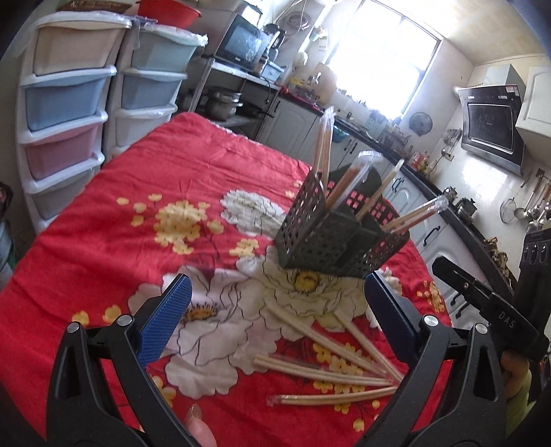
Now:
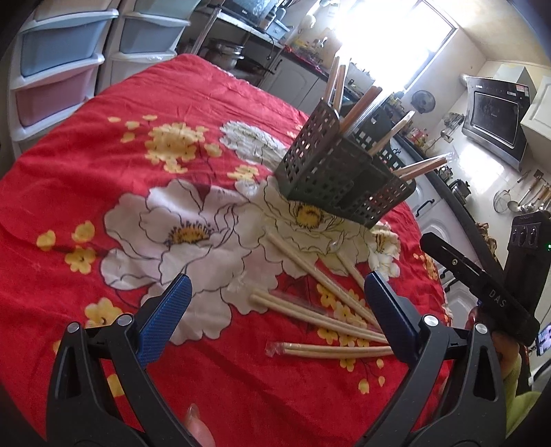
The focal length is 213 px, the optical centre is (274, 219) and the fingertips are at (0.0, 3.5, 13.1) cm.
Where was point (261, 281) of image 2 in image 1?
[262, 347]
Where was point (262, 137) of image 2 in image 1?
[260, 204]
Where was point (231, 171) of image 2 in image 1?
[233, 248]
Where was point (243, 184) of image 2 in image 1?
[244, 261]
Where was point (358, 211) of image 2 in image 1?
[355, 267]
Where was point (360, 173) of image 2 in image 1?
[351, 237]
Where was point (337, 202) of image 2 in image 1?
[333, 263]
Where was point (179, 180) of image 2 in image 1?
[187, 266]
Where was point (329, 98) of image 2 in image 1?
[317, 169]
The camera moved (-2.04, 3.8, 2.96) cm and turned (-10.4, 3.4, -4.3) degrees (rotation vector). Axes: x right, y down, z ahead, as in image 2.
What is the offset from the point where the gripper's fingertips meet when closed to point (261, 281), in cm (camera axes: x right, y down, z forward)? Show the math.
Same point in image 1: (262, 347)
Lens distortion: too large to triangulate
Depth ≈ 16.6 cm
Right of the camera ≈ -1.0 cm
Down from the camera ≈ 5.0 cm
From the fingertips = (right, down, depth) - fingertips = (-1.0, 5.0, 16.6) - (0.0, 3.5, 13.1) = (-1.0, 1.5, 3.5) cm
Between the fingers? no
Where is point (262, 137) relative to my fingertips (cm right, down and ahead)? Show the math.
Same point in image 1: (260, 204)
Lens distortion: too large to triangulate
Depth ≈ 31.8 cm
Right of the camera ≈ -2.0 cm
Down from the camera ≈ -13.0 cm
From the fingertips = (right, down, depth) - fingertips = (-2.0, -13.0, 31.8) - (0.0, 3.5, 13.1) = (-2.0, -16.5, 18.7) cm
Between the fingers? no
